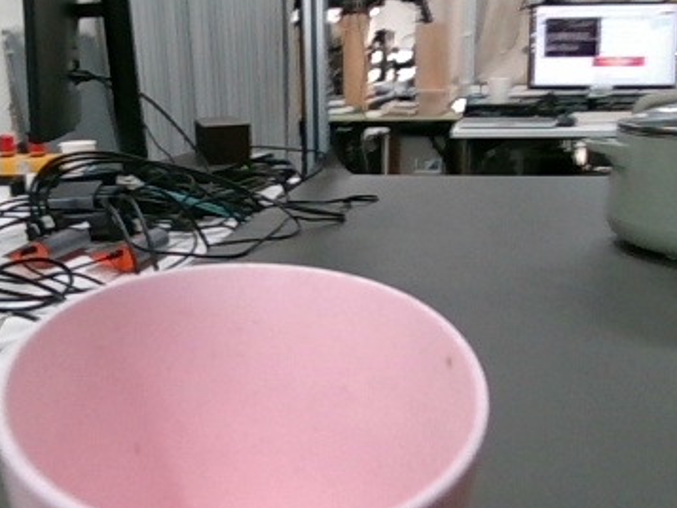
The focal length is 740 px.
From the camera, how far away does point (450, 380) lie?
0.113 metres

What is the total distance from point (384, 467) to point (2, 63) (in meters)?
2.373

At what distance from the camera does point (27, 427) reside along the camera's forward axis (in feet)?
0.329

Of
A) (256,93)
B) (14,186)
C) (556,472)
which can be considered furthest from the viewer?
(256,93)

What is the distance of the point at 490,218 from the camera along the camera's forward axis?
103.5cm

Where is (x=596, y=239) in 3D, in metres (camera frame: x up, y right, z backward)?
(0.017, 0.313, -0.908)

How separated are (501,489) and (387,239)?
1.858 feet

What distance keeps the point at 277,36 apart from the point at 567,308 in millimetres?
2061

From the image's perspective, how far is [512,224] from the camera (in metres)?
1.003

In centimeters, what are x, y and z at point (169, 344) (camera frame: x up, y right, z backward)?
(-1.7, -3.1, -13.3)

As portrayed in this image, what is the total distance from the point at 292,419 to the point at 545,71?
114.59 inches

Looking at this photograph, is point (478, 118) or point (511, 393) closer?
point (511, 393)

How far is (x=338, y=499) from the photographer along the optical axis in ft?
0.461

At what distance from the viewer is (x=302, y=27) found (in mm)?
1483

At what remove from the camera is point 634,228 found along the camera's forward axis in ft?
2.696

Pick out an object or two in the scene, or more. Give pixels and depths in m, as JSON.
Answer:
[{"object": "pink cup", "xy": [243, 491], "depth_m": 0.147}]

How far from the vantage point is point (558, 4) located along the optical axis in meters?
2.803
